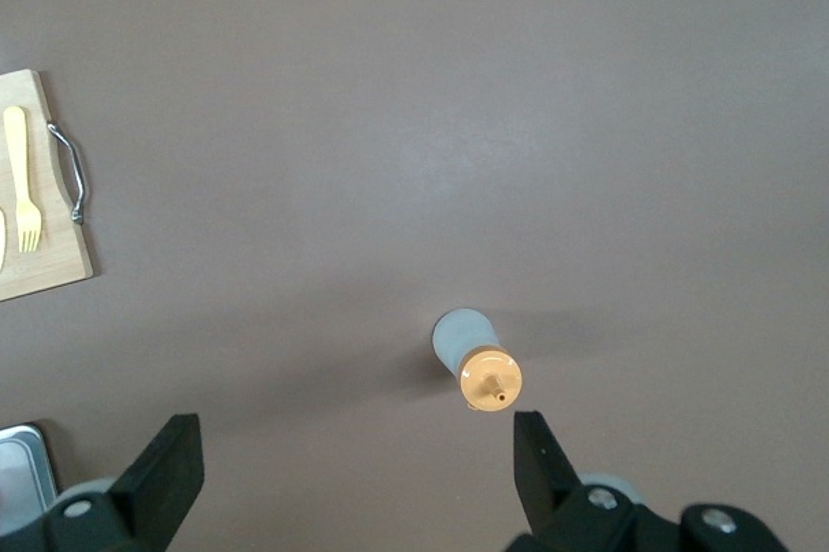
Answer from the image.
remaining stroke from the gripper tips to the orange cap seen at (490, 384) = 263 mm
the orange cap seen at (490, 384) sideways correction = Right by 93 mm
